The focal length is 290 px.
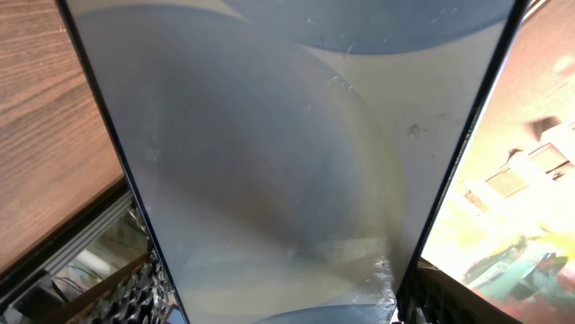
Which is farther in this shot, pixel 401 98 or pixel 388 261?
pixel 388 261

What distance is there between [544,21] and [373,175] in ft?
2.939

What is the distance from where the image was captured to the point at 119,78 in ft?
0.192

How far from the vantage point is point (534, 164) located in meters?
0.870

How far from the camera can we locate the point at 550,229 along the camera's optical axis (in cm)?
97.5

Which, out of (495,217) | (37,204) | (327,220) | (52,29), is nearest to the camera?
(327,220)

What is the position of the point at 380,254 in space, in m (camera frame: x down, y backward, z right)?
(0.025, -0.080, 0.025)

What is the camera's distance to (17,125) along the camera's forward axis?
0.605ft

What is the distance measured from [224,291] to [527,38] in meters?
0.918

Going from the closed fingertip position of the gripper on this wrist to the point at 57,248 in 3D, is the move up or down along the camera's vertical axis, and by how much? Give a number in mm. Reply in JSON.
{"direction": "down", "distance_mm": 59}

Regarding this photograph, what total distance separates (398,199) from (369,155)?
0.015 m

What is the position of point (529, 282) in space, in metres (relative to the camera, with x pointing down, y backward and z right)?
(0.465, -1.123, 0.939)

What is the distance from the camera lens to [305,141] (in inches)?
2.54

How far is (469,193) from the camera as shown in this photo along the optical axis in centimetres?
98.8

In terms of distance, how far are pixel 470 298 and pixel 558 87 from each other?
96.6 cm

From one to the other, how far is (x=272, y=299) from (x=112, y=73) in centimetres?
7.8

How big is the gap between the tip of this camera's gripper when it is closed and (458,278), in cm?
139.8

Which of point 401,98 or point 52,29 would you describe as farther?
point 52,29

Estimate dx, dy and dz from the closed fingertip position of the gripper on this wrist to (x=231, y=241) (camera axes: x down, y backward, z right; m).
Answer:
(-0.012, 0.015, -0.015)

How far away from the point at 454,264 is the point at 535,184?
450 millimetres

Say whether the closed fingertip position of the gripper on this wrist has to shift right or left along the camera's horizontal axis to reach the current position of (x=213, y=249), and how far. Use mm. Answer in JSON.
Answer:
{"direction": "left", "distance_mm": 20}

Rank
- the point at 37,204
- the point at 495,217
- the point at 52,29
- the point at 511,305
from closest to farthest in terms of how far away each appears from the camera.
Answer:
1. the point at 52,29
2. the point at 37,204
3. the point at 495,217
4. the point at 511,305

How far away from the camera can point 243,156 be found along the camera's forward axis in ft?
0.218

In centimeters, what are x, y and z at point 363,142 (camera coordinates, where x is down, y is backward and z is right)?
(-0.4, -6.4, 1.7)

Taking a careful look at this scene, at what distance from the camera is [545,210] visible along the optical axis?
37.07 inches

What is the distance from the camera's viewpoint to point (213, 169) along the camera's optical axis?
69 mm
